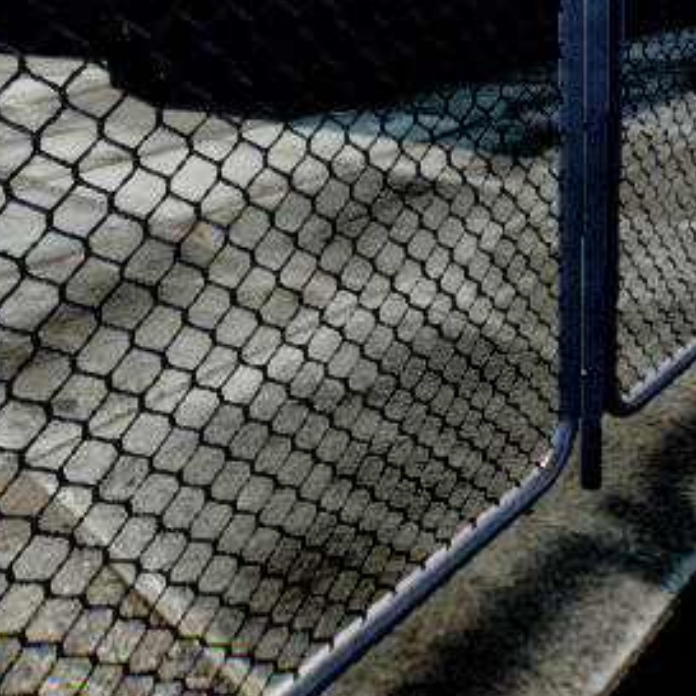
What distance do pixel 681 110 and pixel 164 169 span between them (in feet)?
16.1

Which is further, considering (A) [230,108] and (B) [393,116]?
(A) [230,108]

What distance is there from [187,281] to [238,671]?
2.69m

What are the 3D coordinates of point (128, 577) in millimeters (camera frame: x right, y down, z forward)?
(-648, 641, 2525)

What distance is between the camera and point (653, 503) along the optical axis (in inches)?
107

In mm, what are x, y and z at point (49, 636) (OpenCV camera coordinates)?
(-810, 746, 2344)

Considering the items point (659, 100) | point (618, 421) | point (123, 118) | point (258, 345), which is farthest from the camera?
point (123, 118)

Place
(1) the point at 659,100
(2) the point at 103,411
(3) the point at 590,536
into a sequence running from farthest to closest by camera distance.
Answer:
(1) the point at 659,100 → (2) the point at 103,411 → (3) the point at 590,536

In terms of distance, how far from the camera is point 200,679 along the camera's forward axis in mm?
2203

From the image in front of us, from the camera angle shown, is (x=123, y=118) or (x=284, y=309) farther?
(x=123, y=118)

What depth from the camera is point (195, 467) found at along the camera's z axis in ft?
9.81

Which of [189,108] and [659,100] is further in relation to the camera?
[189,108]

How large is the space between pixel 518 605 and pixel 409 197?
379cm

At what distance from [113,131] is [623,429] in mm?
7287

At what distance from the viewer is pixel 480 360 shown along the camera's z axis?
357 cm

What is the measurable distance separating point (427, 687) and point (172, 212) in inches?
169

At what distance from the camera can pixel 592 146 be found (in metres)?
2.27

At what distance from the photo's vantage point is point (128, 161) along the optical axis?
24.1 ft

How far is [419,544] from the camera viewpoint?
2.60 meters

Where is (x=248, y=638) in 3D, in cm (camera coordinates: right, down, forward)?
(-27, 73, 231)

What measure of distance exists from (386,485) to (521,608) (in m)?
0.63

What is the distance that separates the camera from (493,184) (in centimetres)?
589

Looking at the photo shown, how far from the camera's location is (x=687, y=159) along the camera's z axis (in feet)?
20.2
